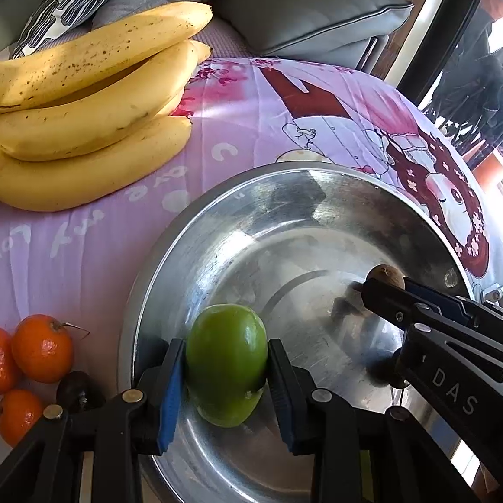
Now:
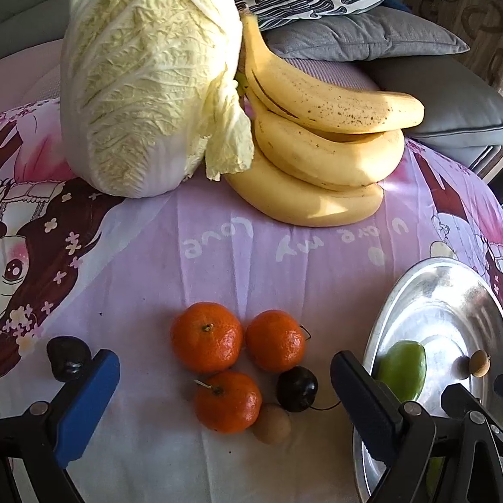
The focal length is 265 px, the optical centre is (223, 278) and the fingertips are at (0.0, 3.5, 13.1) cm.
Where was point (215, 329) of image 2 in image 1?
out of view
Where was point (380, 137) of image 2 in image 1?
[146, 63]
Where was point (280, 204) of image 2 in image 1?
[40, 197]
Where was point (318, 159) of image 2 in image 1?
[48, 133]
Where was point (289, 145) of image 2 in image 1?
[14, 137]
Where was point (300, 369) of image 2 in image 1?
[74, 374]
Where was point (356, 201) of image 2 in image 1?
[133, 148]
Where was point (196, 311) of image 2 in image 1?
out of view
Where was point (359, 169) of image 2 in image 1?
[104, 115]
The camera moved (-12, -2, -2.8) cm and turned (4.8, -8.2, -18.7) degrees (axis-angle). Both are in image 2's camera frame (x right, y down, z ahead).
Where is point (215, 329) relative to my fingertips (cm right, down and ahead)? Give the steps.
In image 1: out of view, so can't triangulate
Estimated depth ≈ 13.6 cm
Right of the camera = (x - centre x) * depth / focal length = (215 - 223) * 13.6 / 265 = -0.4 cm
Down from the camera = (y - centre y) * depth / focal length = (329 - 278) * 13.6 / 265 = 2.6 cm
From the fingertips = (right, down, depth) - fingertips = (-0.4, 2.6, 13.6) - (0.0, 3.5, 13.1) = (-0.4, -0.9, 0.5) cm
Between the fingers? maybe
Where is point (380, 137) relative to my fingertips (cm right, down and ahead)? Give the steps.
In image 1: (146, 63)
Lens distortion: too large to triangulate
Estimated depth ≈ 17.4 cm
Right of the camera ≈ 13.4 cm
Down from the camera ≈ -12.1 cm
From the fingertips = (right, down, depth) - fingertips = (13.4, -12.1, 17.4) - (0.0, 3.5, 13.1) = (13.4, -15.6, 4.3) cm
Between the fingers? no
